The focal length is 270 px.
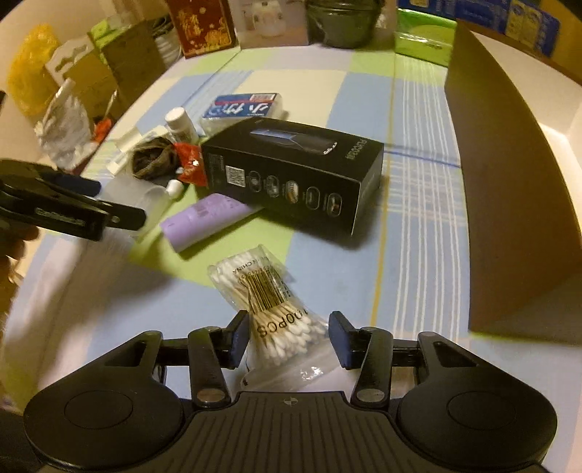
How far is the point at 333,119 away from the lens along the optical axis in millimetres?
280

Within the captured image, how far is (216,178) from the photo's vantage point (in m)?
0.208

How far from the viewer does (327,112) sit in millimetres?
287

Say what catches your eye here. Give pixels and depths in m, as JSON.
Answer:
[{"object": "tall brown cardboard box", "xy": [509, 181], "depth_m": 0.127}]

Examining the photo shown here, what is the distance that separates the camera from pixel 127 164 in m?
0.262

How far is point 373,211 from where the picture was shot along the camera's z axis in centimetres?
21.7

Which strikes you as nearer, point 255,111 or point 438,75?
point 255,111

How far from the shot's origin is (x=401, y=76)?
317 mm

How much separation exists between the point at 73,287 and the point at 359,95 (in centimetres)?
40.1

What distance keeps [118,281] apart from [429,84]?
461 mm

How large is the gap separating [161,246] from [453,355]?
0.230 metres

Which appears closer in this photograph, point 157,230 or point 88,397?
point 88,397

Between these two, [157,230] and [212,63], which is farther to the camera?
[212,63]

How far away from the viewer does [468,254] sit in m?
0.188

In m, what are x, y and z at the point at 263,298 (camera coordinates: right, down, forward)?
(-0.014, 0.025, 0.147)

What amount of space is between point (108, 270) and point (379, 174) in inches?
10.31

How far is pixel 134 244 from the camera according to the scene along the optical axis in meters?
0.231

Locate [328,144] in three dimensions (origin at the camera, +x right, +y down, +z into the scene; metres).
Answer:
(0.029, -0.080, 0.189)
